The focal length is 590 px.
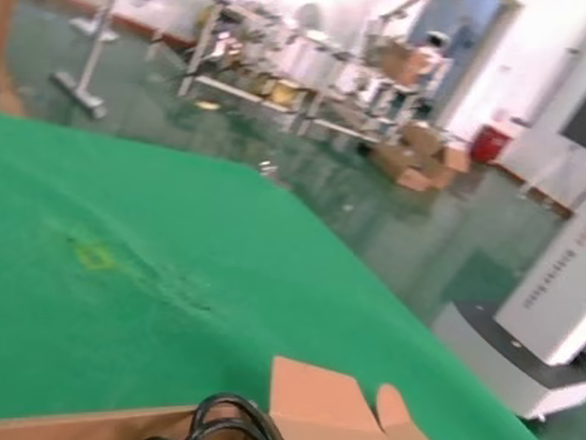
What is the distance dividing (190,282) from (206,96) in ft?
14.286

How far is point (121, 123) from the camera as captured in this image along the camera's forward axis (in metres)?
3.477

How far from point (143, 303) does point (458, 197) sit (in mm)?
5321

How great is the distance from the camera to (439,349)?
70.1cm

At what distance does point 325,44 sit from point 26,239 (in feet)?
14.744

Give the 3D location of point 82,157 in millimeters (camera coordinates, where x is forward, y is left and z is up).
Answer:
(691, 251, 75)

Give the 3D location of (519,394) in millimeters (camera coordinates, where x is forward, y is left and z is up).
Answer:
(2084, -810, -625)

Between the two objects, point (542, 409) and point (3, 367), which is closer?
point (3, 367)

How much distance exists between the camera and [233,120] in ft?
14.865

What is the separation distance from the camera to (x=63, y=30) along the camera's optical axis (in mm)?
4579

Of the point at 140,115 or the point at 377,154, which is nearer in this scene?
the point at 140,115

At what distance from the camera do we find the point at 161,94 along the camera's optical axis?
424.9 cm

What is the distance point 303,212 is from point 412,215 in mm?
3708

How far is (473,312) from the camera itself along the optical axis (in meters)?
2.367

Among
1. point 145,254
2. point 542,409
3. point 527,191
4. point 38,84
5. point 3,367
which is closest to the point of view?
point 3,367

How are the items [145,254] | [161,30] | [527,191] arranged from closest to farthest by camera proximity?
[145,254], [161,30], [527,191]

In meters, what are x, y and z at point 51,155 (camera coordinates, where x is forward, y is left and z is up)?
(0.657, 0.275, 0.073)

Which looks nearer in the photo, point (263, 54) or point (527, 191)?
point (263, 54)

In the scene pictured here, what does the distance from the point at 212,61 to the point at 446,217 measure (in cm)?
229.6

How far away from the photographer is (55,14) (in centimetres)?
479.2

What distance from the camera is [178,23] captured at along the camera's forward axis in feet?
15.559

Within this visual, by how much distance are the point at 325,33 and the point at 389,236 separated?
2.314m

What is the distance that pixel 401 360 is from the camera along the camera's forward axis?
63.8 centimetres
